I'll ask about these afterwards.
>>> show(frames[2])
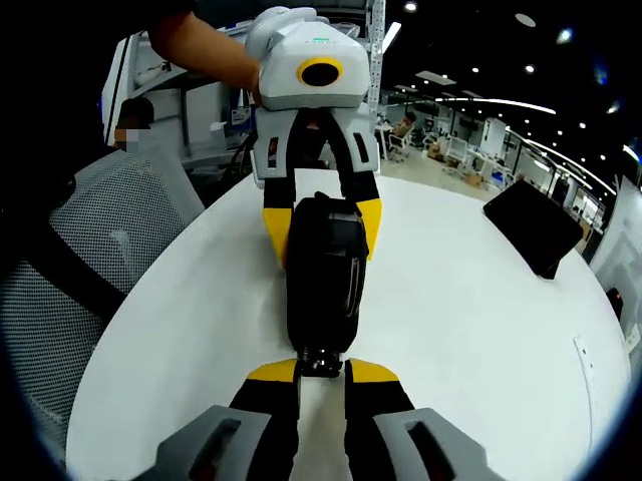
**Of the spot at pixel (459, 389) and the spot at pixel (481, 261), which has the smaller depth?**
The spot at pixel (459, 389)

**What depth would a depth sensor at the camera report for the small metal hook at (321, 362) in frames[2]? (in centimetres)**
12.1 cm

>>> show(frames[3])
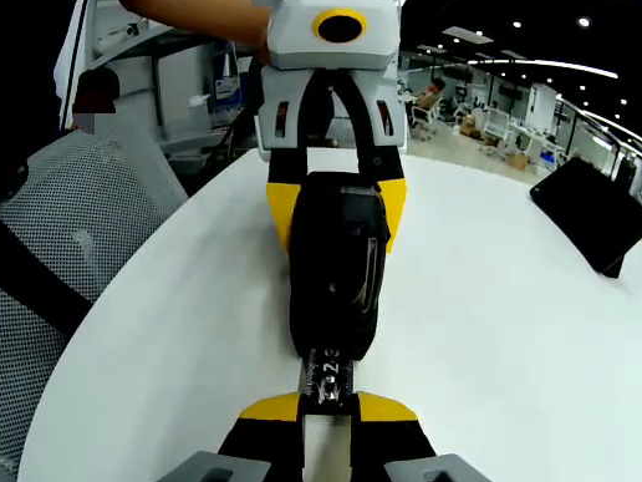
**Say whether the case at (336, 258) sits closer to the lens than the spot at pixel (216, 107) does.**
Yep

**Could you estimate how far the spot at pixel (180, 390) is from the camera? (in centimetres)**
12.0 cm

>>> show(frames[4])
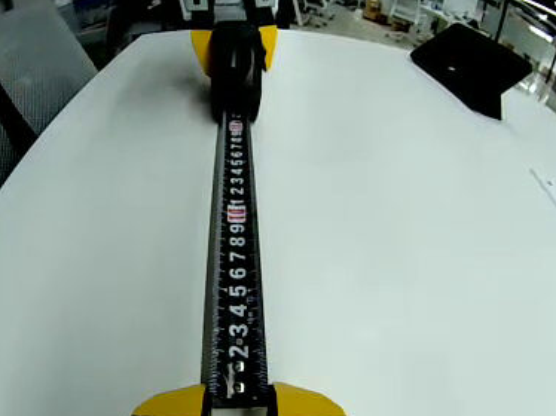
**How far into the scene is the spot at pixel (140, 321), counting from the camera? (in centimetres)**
13.9 cm

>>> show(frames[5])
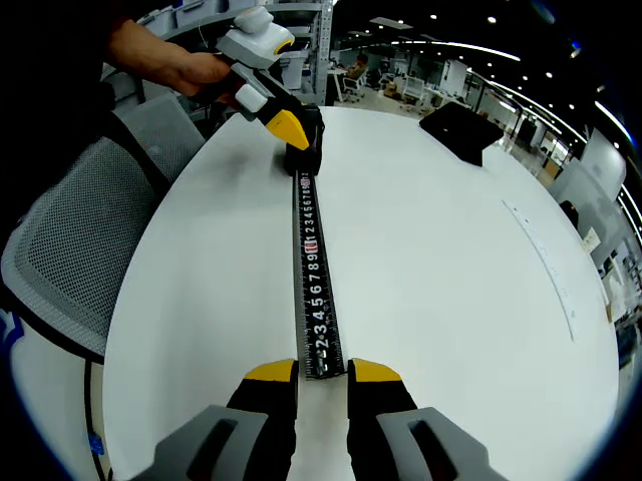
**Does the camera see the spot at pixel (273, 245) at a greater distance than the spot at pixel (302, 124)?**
Nope

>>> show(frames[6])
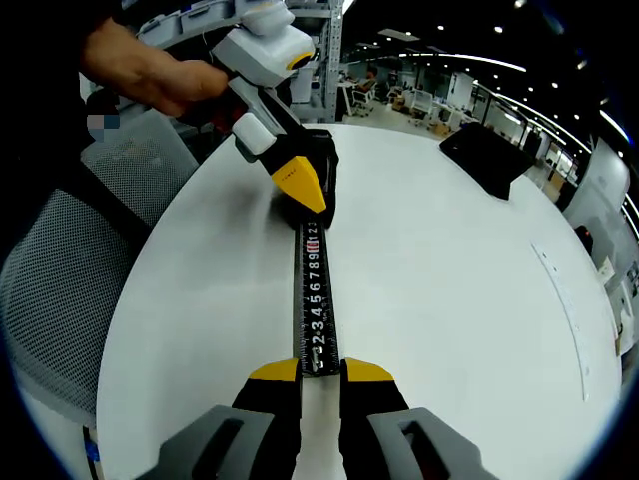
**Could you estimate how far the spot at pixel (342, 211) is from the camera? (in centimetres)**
23.4 cm

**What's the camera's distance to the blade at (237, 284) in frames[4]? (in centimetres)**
14.9 cm

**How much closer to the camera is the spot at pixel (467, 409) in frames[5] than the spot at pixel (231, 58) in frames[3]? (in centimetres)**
208.3 cm

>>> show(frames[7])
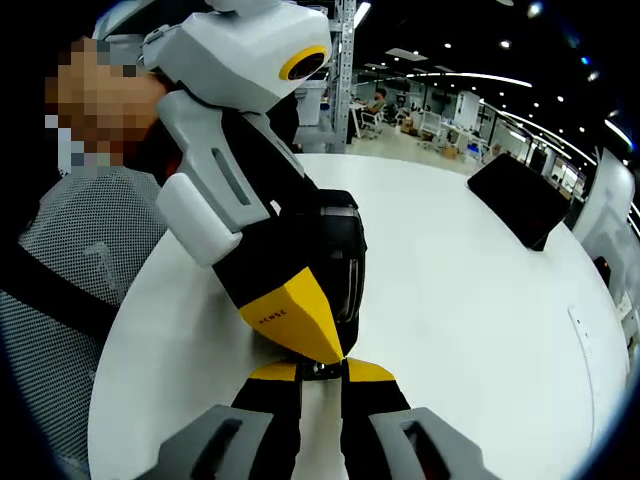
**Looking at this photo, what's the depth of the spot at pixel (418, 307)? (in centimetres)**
16.6 cm

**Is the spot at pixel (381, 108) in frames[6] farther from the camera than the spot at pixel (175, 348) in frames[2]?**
Yep

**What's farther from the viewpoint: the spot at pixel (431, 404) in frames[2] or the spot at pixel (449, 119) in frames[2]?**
The spot at pixel (449, 119) in frames[2]

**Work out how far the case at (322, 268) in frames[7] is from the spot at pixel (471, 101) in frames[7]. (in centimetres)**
595.2 cm

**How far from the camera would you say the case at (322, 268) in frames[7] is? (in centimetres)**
9.2 cm

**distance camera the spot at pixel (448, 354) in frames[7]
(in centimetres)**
13.3 cm

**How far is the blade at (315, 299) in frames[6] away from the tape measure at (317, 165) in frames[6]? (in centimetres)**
11.6 cm

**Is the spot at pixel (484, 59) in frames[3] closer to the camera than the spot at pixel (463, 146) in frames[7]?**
Nope

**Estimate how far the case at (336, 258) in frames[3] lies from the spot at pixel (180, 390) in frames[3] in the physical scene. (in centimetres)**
12.0 cm

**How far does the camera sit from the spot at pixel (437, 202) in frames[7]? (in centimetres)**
31.1 cm

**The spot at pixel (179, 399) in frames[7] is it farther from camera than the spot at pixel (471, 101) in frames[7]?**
Nope

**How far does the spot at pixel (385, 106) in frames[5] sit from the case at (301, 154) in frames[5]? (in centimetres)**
390.1 cm

